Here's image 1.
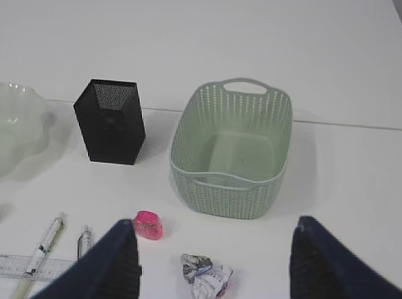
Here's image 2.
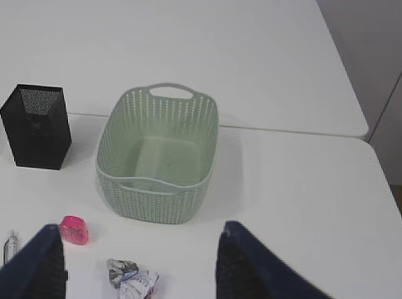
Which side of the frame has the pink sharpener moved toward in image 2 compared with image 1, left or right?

left

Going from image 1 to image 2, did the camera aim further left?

no

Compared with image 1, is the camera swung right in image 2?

yes

